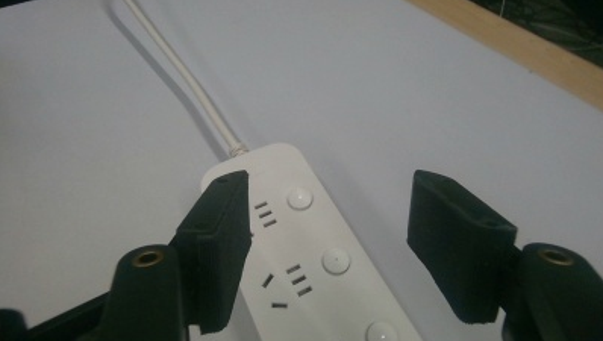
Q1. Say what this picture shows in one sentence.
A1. A robot gripper's two dark fingers are open over a white power strip lying on a pale surface.

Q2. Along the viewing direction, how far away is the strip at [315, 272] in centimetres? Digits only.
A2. 17.0

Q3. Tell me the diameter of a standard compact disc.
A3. A standard compact disc is 12 centimetres in diameter.

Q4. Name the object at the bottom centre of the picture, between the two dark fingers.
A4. A white power strip

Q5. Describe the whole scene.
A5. A white power strip with round buttons and several sockets lies on a pale, flat surface, with its white cord running toward the upper left. Two dark gripper fingers reach in from the left and right sides. A light wooden edge crosses the top right corner, with a dark area beyond it.

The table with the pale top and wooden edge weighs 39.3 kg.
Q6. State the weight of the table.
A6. 39.3 kg

